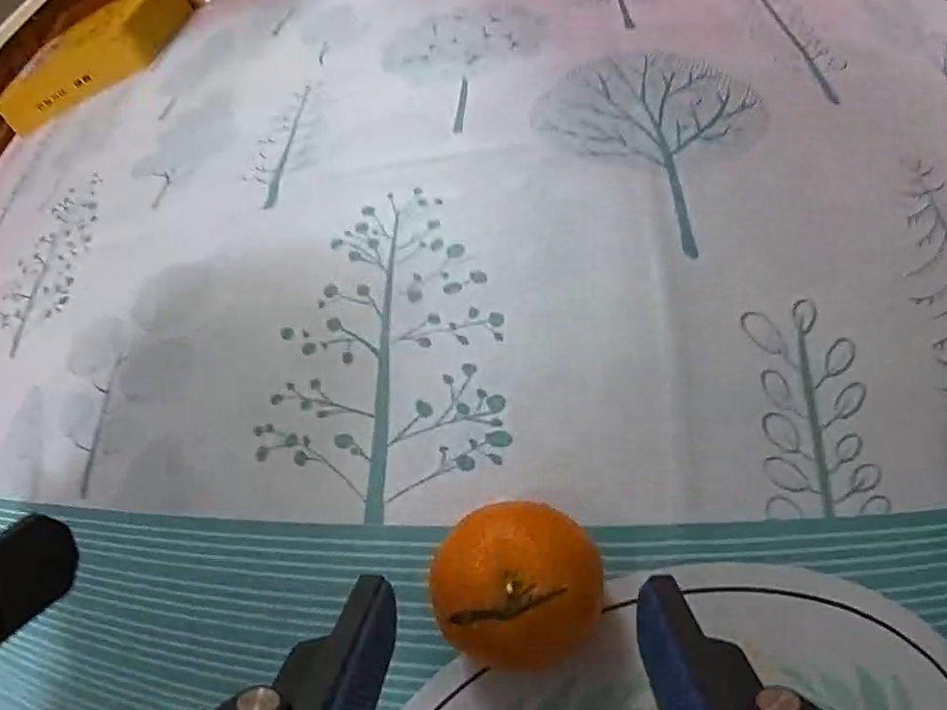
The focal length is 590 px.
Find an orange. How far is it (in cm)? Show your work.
Location: (515, 587)
Edges: (427, 586), (603, 586)
Size in pixels = 603 - 427 = 176 px
Physical size ~ 3.8 cm
Distance from the camera = focal length * physical size / size in pixels = 590 * 3.8 / 176 = 12.7 cm
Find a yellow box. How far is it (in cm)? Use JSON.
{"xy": [90, 53], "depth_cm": 28.9}
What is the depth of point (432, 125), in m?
0.221
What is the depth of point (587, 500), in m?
0.154
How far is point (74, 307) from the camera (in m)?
0.220
